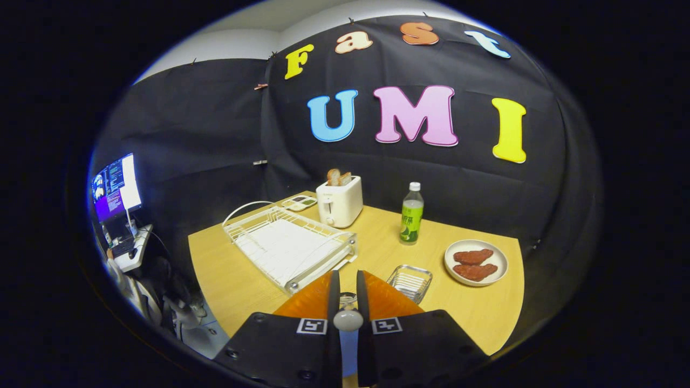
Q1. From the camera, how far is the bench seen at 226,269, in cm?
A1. 39.3 cm

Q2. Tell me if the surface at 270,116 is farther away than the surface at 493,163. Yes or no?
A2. Yes

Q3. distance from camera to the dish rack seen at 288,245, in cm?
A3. 51.6 cm

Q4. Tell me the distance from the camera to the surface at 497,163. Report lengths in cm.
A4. 48.3 cm

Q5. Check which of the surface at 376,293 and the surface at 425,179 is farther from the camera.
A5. The surface at 425,179

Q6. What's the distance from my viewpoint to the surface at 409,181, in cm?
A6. 71.9 cm

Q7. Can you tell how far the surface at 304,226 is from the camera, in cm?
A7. 62.8 cm

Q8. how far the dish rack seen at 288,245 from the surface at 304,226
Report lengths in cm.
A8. 12.5 cm

